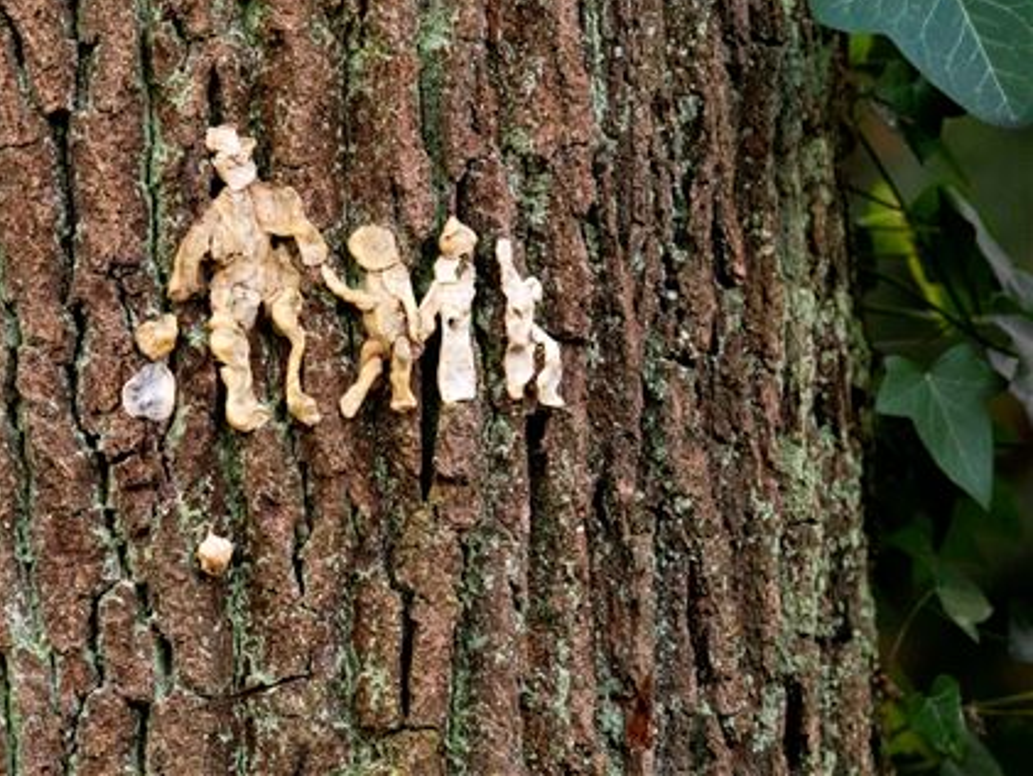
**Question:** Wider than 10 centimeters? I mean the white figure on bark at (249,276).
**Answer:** No.

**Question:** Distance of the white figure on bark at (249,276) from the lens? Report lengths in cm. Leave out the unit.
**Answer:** 90.0

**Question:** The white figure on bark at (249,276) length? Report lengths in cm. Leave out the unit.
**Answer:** 9.1

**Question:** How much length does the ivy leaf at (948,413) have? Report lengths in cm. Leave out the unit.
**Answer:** 6.4

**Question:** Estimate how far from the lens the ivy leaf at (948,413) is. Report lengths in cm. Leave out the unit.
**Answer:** 108.8

